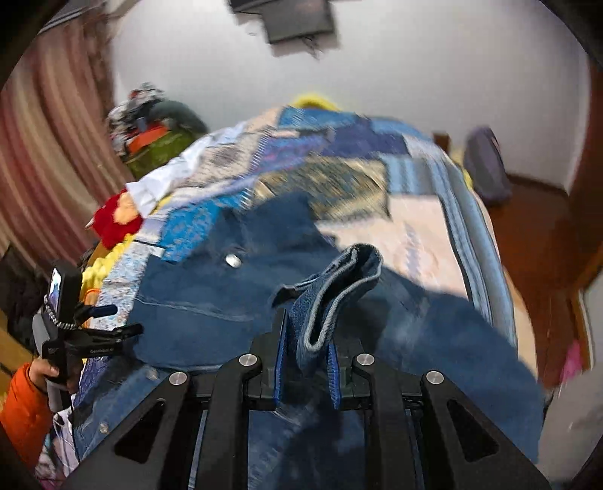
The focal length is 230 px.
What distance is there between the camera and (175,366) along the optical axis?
215 millimetres

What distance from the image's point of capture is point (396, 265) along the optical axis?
0.830 ft

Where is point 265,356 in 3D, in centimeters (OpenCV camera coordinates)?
(-1.4, 3.7, 7.7)

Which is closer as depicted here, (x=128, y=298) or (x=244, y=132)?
(x=128, y=298)

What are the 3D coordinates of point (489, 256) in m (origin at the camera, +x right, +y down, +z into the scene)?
(0.259, 0.003, 0.250)

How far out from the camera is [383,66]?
3.142ft

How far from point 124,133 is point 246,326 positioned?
2.16 m

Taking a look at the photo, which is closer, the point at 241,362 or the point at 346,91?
the point at 241,362

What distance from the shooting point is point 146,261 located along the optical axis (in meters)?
0.45

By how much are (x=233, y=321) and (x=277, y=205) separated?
0.569ft

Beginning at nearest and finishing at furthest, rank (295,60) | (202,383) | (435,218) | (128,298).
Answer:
(202,383)
(435,218)
(128,298)
(295,60)

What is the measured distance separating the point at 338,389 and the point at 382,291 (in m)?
0.18

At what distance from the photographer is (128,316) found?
34.0 centimetres

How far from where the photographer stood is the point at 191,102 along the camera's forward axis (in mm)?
1371

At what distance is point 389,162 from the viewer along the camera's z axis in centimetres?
42.3

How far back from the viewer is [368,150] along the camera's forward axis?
1.517ft

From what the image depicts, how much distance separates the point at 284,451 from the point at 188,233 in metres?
0.47
